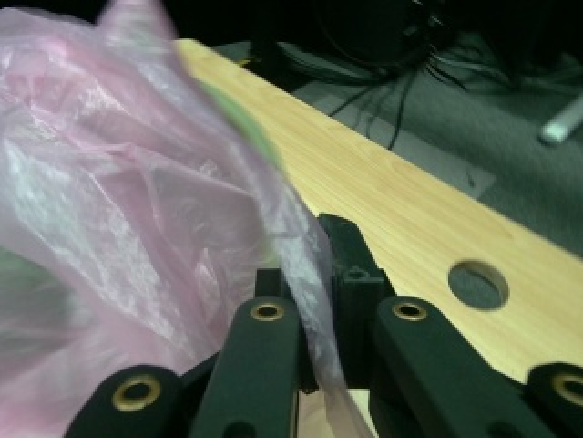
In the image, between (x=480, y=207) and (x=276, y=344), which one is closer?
(x=276, y=344)

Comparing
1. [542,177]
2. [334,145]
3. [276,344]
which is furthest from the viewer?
[542,177]

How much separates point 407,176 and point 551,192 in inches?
44.34

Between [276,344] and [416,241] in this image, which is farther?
[416,241]

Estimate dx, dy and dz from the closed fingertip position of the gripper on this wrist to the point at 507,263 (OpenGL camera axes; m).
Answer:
(0.184, -0.033, -0.239)

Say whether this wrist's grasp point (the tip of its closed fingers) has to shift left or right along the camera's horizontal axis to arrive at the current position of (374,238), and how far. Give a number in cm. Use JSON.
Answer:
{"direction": "right", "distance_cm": 7.0}

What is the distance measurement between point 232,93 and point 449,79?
1.45 meters

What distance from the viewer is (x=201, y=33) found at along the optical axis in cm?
154.5

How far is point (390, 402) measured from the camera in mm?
71

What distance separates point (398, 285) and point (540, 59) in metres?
1.77

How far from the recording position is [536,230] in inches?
47.08

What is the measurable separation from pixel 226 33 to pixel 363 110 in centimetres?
64.6

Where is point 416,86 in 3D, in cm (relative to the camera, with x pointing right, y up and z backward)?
(52.1, 55.3, -166.4)

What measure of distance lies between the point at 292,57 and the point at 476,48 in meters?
0.87

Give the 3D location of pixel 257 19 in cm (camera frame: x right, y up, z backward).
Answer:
(-12.8, 75.5, -149.1)

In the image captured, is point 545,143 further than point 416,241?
Yes

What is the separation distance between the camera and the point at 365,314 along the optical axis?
0.08 m

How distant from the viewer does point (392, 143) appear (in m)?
1.45

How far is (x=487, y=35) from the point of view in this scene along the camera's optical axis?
162.5cm

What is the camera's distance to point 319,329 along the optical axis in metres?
0.08

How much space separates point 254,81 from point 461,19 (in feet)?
5.52

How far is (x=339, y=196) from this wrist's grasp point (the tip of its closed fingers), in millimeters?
296

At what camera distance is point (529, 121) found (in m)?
1.51

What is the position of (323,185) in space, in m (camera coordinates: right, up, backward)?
(0.033, 0.035, -0.413)

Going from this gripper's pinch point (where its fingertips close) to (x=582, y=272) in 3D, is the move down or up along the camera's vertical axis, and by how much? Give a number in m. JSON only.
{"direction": "down", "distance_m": 0.040}

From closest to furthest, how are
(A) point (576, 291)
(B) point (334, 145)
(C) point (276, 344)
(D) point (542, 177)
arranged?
(C) point (276, 344) → (A) point (576, 291) → (B) point (334, 145) → (D) point (542, 177)

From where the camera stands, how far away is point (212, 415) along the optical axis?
0.05 metres
